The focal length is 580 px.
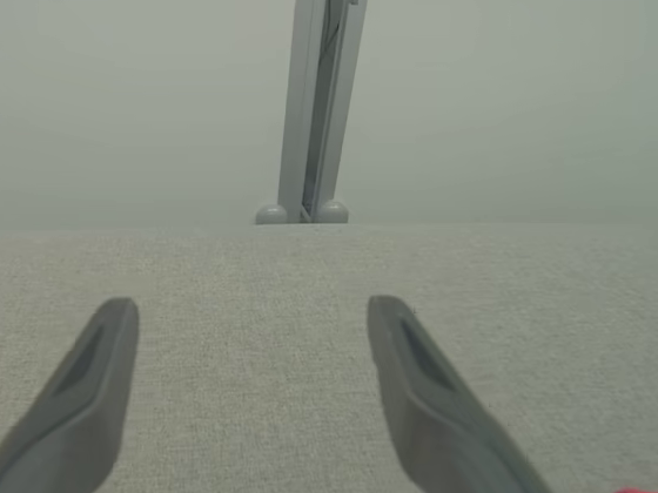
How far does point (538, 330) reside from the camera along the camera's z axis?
1.051ft

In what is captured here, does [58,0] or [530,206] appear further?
[530,206]

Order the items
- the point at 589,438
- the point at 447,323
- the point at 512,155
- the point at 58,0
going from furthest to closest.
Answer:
the point at 512,155 > the point at 58,0 > the point at 447,323 > the point at 589,438

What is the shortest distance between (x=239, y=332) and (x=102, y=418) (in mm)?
211

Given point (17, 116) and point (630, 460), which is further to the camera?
point (17, 116)

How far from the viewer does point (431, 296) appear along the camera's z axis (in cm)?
33.9

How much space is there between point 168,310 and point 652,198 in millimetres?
724

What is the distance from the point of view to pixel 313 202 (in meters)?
0.727

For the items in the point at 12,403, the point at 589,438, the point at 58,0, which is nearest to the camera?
the point at 12,403

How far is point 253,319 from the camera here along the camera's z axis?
298mm

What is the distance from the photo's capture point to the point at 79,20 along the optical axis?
548 millimetres

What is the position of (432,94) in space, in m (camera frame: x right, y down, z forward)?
(0.116, -0.171, 0.677)

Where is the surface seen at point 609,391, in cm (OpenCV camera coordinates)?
(13.2, 6.9, 28.3)

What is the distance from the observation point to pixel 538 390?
0.278m

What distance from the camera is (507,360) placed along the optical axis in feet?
0.963

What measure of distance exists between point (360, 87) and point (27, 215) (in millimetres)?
407

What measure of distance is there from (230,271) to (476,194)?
19.20 inches

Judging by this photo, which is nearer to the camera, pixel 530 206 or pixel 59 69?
pixel 59 69

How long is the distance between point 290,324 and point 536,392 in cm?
12.1

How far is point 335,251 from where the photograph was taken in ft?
1.255

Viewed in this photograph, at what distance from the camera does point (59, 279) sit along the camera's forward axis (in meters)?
0.313

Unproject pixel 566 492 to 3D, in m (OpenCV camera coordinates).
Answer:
(0.092, 0.095, 0.227)

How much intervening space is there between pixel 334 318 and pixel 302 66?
394 mm
